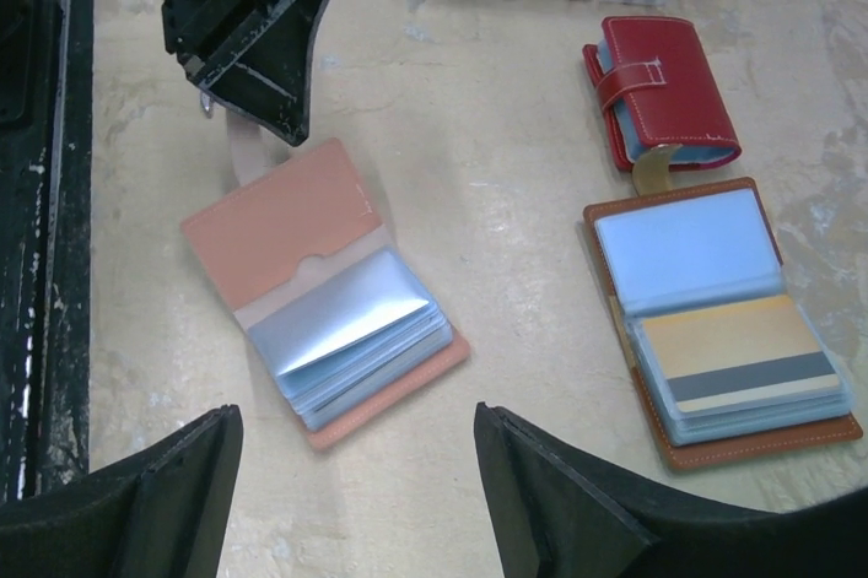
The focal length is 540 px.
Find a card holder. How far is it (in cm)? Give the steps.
Pixel: (661, 103)
Edge pixels: (602, 110), (713, 77)
Span in pixels = √((713 - 602)² + (110 - 77)²) = 116 px
Real span ≈ 7.1 cm
Distance = focal length × real span / span in pixels = 540 × 7.1 / 116 = 33.1 cm
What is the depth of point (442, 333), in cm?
29.8
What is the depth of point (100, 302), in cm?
33.8
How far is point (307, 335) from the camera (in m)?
0.291
